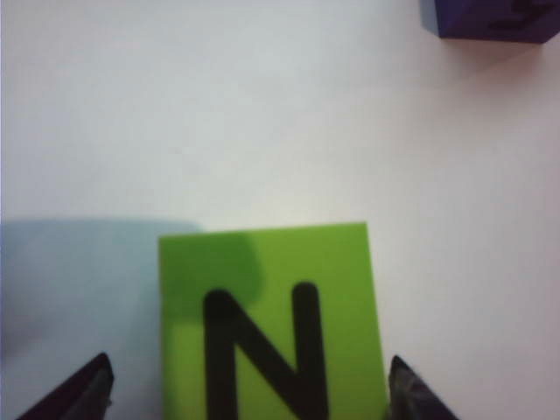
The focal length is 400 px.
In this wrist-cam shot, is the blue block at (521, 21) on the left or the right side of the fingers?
right
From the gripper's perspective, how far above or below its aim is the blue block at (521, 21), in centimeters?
up 6.9 centimetres
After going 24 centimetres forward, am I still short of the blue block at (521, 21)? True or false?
false
